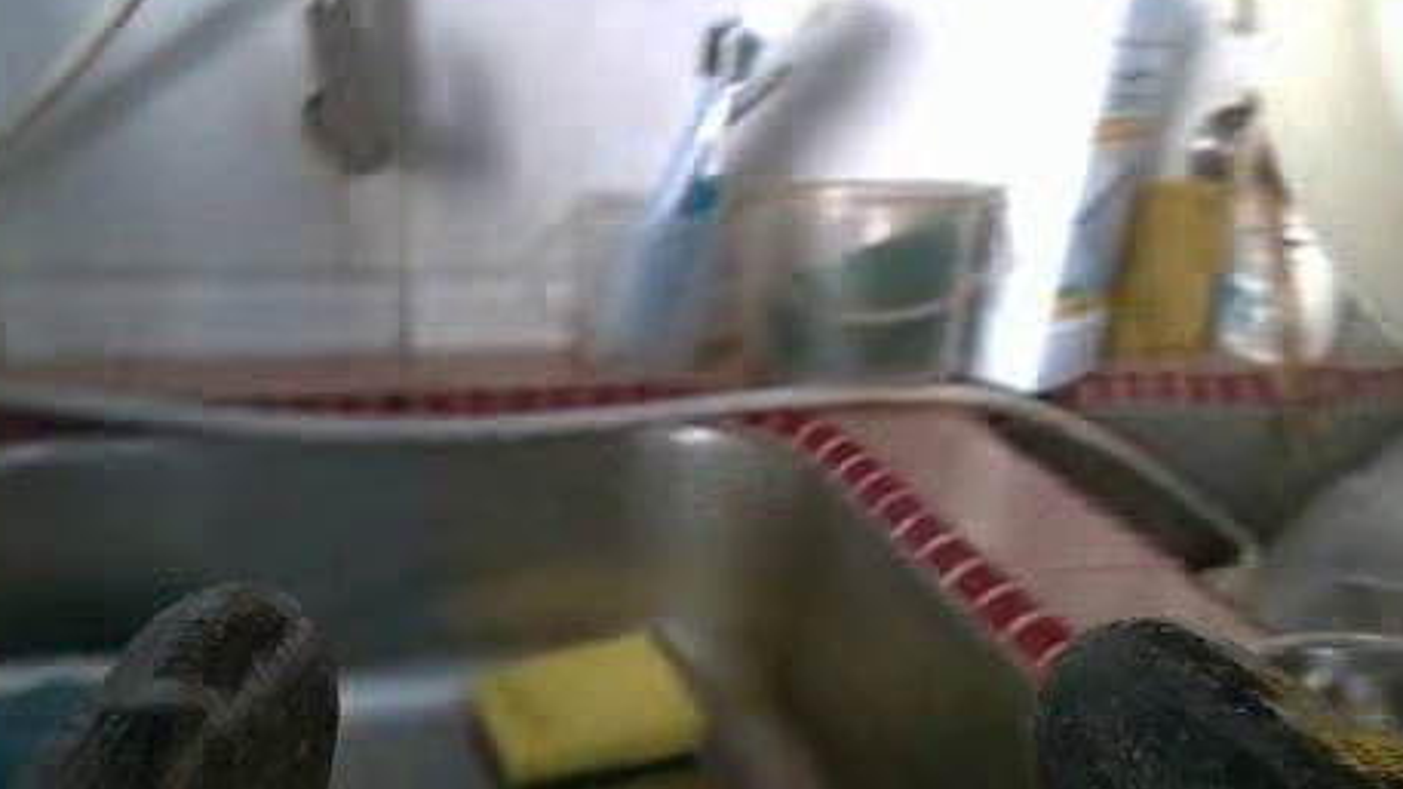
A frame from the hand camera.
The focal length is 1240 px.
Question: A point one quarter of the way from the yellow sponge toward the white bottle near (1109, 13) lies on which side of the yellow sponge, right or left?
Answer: right

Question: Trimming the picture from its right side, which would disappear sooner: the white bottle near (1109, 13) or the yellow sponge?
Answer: the white bottle

